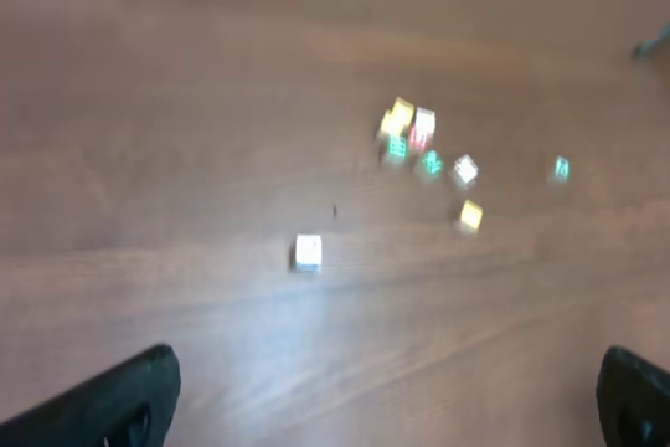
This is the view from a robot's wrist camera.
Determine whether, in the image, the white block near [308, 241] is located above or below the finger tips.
The white block near [308, 241] appears above the finger tips in the image.
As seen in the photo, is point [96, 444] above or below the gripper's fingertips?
Point [96, 444] appears below the gripper's fingertips in the photo.
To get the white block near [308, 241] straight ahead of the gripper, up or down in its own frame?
It's down in the gripper's frame.
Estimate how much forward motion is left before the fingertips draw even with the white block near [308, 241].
Estimated 35.7 centimeters.
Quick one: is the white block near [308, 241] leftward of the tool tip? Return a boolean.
True
